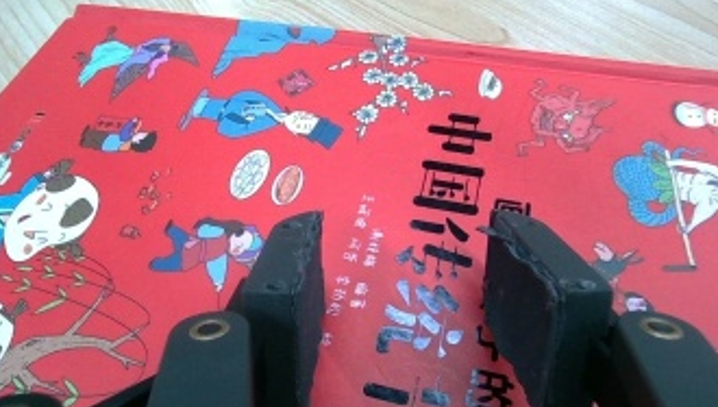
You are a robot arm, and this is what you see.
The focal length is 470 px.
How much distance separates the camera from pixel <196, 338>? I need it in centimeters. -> Roughly 6.1 cm
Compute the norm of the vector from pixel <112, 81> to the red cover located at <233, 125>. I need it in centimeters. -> Roughly 5.1 cm
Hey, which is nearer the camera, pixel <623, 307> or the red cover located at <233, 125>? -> Pixel <623, 307>
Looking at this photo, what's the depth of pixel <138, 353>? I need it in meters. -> Roughly 0.109 m
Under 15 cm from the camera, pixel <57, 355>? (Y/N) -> Y
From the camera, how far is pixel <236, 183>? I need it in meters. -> Roughly 0.134 m
